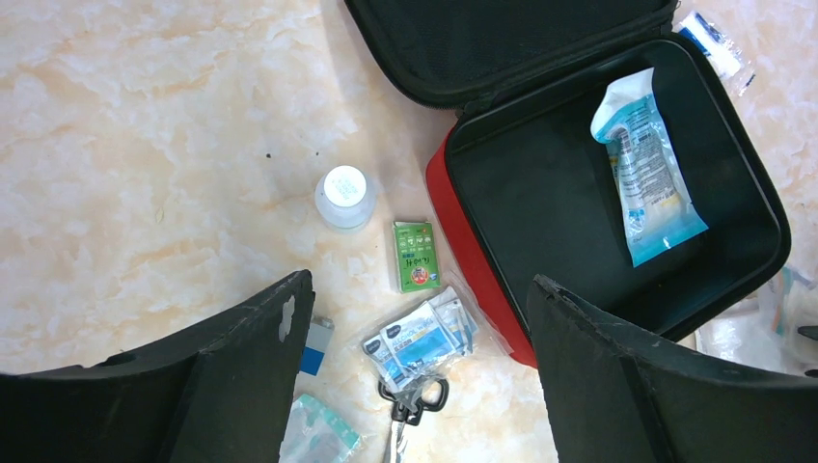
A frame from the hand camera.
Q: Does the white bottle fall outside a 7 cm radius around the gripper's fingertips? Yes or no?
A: Yes
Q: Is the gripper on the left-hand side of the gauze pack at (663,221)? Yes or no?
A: Yes
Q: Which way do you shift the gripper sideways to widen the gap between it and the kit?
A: Left
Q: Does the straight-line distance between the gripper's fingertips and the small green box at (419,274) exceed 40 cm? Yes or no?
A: No
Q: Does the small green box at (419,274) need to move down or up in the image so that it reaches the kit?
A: Up
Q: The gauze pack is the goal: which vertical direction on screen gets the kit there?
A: Down
